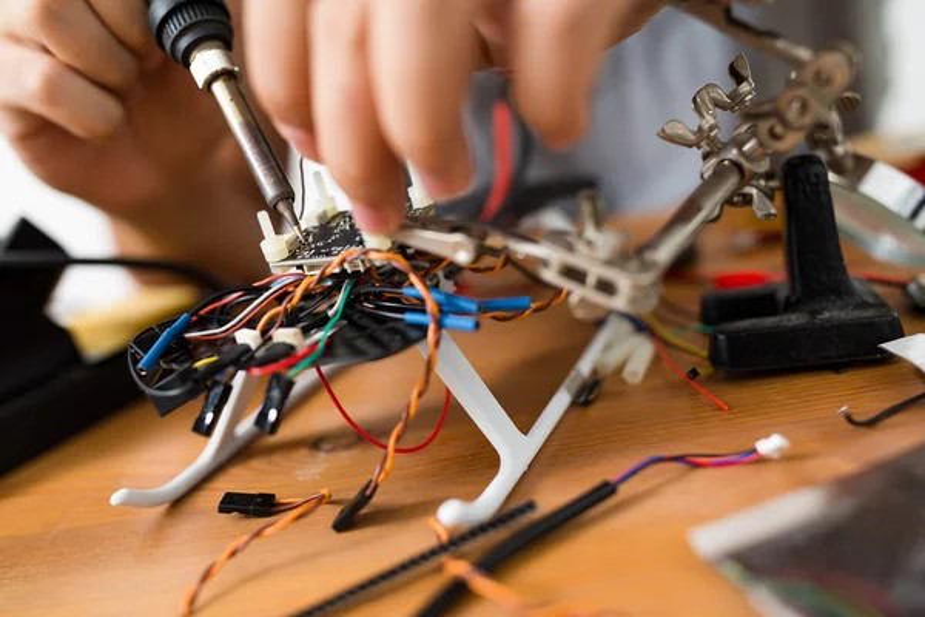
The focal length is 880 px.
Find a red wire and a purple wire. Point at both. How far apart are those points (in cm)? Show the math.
Red wire: pixel (372, 437), depth ≈ 31.4 cm
Purple wire: pixel (676, 460), depth ≈ 25.8 cm
Offset in the image plane ≈ 9.5 cm
Depth offset = 31.4 - 25.8 = 5.6 cm
Distance = √(offset in the image plane² + depth offset²) = √(9.5² + 5.6²) = 11.0 cm
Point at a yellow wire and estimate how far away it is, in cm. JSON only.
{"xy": [672, 337], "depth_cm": 33.6}
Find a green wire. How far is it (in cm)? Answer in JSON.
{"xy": [324, 332], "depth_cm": 25.6}
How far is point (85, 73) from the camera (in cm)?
37.2
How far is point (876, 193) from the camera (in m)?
0.312
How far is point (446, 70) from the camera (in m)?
0.216
